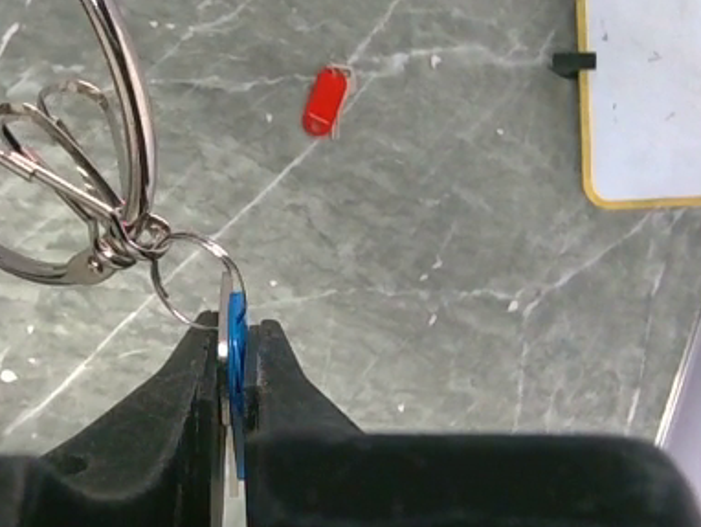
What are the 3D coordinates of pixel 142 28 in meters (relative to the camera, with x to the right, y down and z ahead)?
(-0.127, -0.143, 0.426)

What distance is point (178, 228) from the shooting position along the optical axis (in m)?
0.440

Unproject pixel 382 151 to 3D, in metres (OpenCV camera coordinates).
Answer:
(0.022, -0.079, 0.512)

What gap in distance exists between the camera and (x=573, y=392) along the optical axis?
1.987 feet

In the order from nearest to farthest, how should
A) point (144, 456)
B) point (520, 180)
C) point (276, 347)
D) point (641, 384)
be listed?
point (144, 456) → point (276, 347) → point (520, 180) → point (641, 384)

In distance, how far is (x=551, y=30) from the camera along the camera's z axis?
0.585 m

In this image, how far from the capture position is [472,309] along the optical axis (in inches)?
21.80

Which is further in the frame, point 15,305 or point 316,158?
point 316,158

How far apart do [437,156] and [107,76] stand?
0.242 metres

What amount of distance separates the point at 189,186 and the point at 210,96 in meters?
0.059

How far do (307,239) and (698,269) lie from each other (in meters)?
0.388

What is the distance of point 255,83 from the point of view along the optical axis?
1.521 feet

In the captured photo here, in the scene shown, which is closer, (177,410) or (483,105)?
(177,410)

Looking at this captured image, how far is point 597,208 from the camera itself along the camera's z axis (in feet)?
2.015

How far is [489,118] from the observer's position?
55.7 centimetres

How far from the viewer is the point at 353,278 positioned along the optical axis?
503 mm

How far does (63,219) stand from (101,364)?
8.9 cm

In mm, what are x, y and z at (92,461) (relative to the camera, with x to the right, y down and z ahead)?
(-27, 21, 74)

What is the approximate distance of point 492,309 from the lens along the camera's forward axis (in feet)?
1.847

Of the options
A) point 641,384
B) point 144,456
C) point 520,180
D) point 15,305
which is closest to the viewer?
point 144,456

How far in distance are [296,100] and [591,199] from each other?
0.250 m

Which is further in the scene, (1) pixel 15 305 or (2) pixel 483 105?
(2) pixel 483 105

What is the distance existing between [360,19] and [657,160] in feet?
0.833
